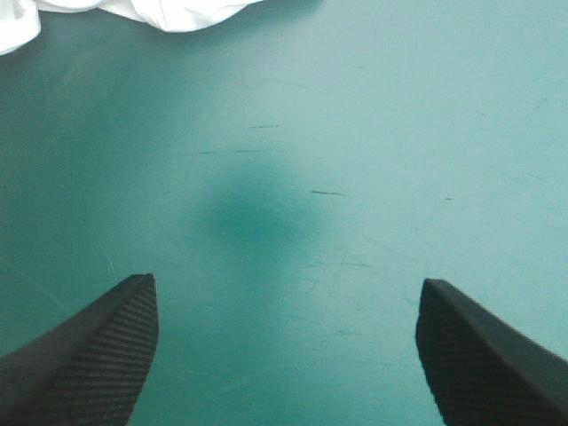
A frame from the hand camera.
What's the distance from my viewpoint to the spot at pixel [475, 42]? ~26.8 centimeters
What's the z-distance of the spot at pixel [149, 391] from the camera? ~26.7 centimeters
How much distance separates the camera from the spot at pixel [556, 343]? ~28.8 centimeters
